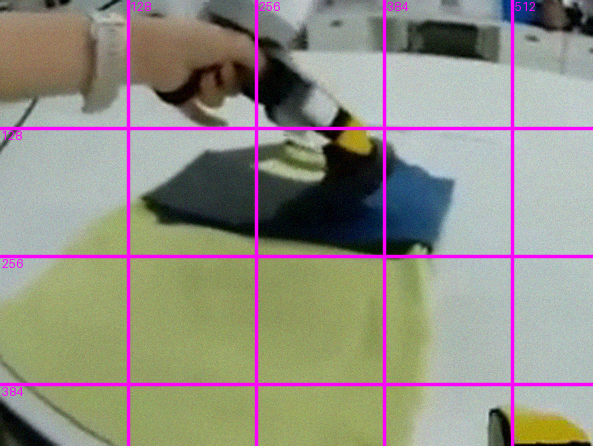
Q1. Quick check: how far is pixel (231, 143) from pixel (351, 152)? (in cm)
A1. ~30.3 cm

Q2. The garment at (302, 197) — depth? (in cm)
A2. About 45.0 cm from the camera.

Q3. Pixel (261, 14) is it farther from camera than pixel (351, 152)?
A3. No.

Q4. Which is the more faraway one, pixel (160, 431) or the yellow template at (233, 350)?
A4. Probably the yellow template at (233, 350).

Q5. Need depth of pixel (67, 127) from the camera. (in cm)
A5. That's 82.4 cm.

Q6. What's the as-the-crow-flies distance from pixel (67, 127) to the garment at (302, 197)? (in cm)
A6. My estimate is 66.5 cm.

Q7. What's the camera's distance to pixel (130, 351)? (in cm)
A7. Around 28.3 cm.

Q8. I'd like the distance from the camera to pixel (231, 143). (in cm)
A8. It's roughly 61.6 cm from the lens.

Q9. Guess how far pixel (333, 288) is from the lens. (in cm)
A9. I'd estimate 33.0 cm.

